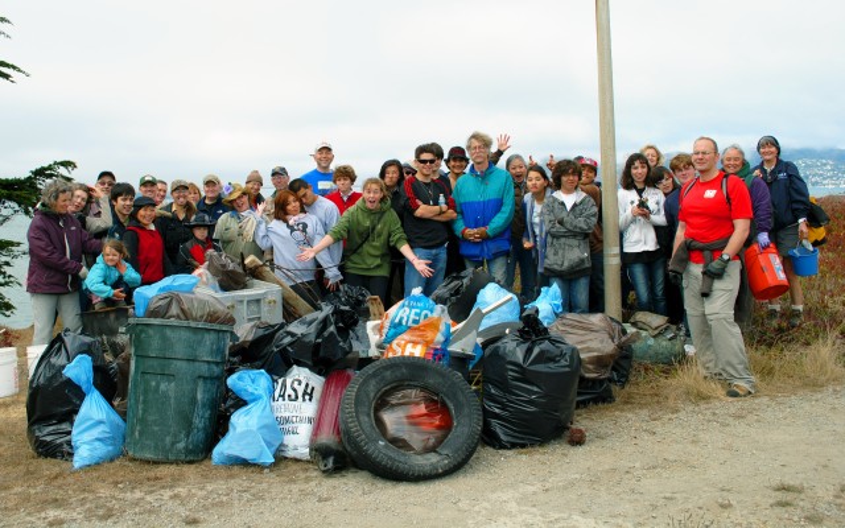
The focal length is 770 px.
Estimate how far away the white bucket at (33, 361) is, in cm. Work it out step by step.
Edge pixels: (45, 344), (28, 378)
Actual span: about 34.0 cm
Apparent span = sqrt((45 - 28)^2 + (378 - 344)^2) = 38 px
Depth = focal length * actual span / apparent span = 770 * 34.0 / 38 = 688.9 cm
